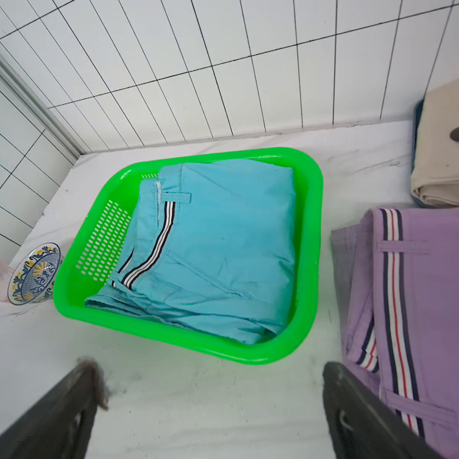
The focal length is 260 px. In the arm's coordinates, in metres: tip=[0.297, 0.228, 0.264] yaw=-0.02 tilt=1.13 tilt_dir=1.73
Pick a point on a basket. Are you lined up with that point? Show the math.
Basket: pixel (91, 259)
Where the gripper would land if lowered vertically: (293, 413)
Offset right in the picture ≈ -0.294 m
Offset up in the picture ≈ 0.205 m
Picture right, in the arm's axes = (cos(yaw), sin(yaw)) = (cos(-0.02), sin(-0.02)) = (1.000, -0.020)
Picture up, in the arm's axes = (-sin(yaw), cos(yaw)) = (0.020, 1.000)
Move = offset right · picture right + offset up · picture up = -0.294 · (1.000, -0.020) + 0.205 · (0.020, 1.000) = (-0.290, 0.211) m
Target = tip + move = (0.297, 0.228) + (-0.290, 0.211) = (0.007, 0.439) m
Length of the move = √((-0.290)² + 0.211²) = 0.359 m
Lined up (within 0.02 m)? 0.359 ≥ 0.02, so no
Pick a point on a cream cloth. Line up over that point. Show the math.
Cream cloth: pixel (451, 182)
Where the gripper would land if lowered vertically: (293, 413)
Offset right in the picture ≈ 0.231 m
Offset up in the picture ≈ 0.216 m
Picture right, in the arm's axes = (cos(yaw), sin(yaw)) = (cos(-0.02), sin(-0.02)) = (1.000, -0.020)
Picture up, in the arm's axes = (-sin(yaw), cos(yaw)) = (0.020, 1.000)
Move = offset right · picture right + offset up · picture up = 0.231 · (1.000, -0.020) + 0.216 · (0.020, 1.000) = (0.235, 0.211) m
Target = tip + move = (0.297, 0.228) + (0.235, 0.211) = (0.532, 0.439) m
Length of the move = √(0.235² + 0.211²) = 0.316 m
Lined up before the move (within 0.02 m)? 0.316 ≥ 0.02, so no
